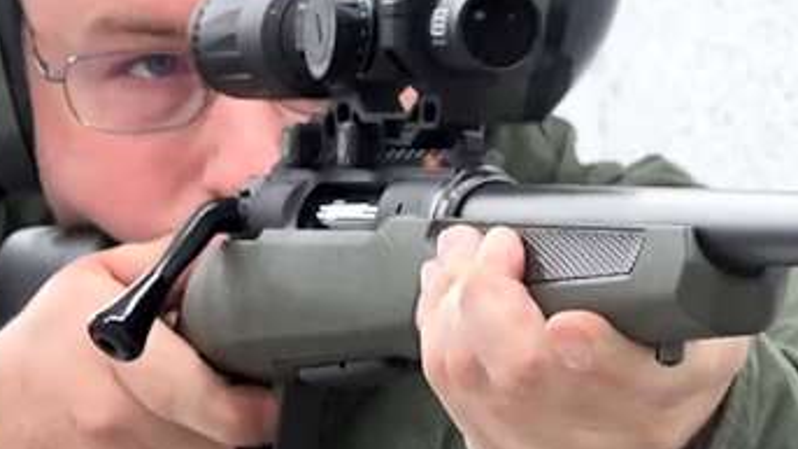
Compare the depth of the surface at (754, 59) and the rifle @ (438, 173); which is closer to the camera? Answer: the rifle @ (438, 173)
Next: depth of the surface at (752, 94) minus depth of the rifle scope @ (364, 26). Answer: approx. 0.66 metres
So how far away from us is the eyeglasses @ (126, 89) in this picture? Answer: approx. 1.52 metres
What depth does the camera see the surface at (703, 254) at? Answer: approx. 1.13 metres
What's the camera's distance to the surface at (68, 91)? Answer: approx. 1.54 metres
